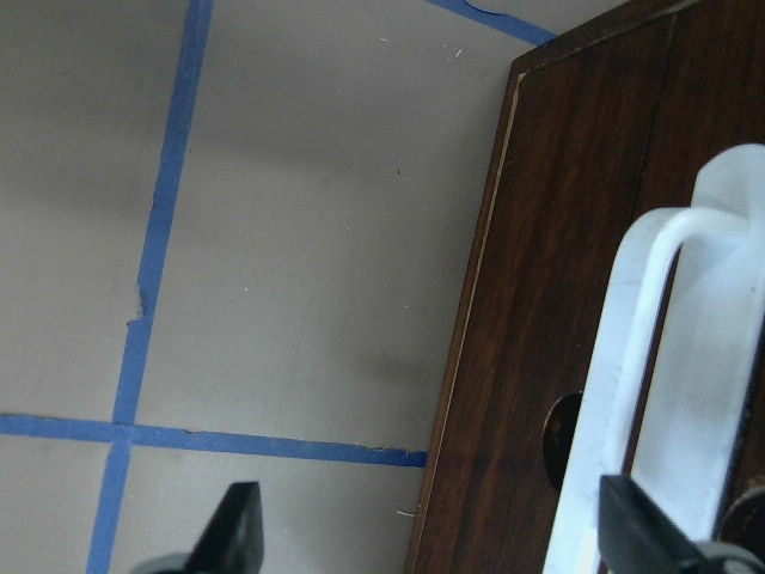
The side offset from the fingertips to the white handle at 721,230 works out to 8cm right.
